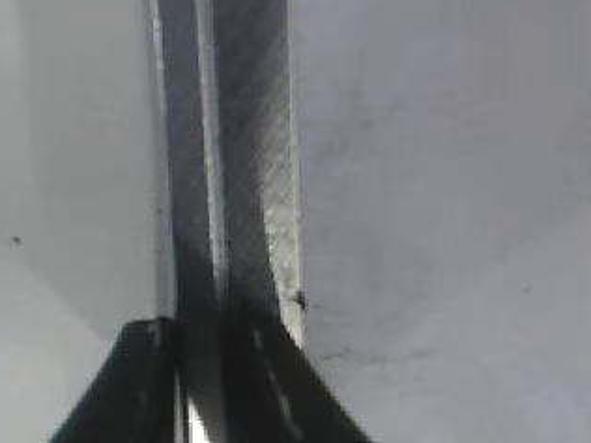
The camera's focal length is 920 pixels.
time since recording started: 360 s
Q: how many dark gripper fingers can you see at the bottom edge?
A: there are two dark gripper fingers.
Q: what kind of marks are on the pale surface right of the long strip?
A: faint dark smudges and scuffs
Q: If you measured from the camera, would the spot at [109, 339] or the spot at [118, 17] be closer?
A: the spot at [118, 17]
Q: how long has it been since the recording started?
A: it's been 360 seconds since the recording started.
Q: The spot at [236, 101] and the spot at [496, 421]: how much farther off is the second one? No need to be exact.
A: Roughly 3 centimeters.
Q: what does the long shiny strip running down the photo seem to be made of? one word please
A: metal
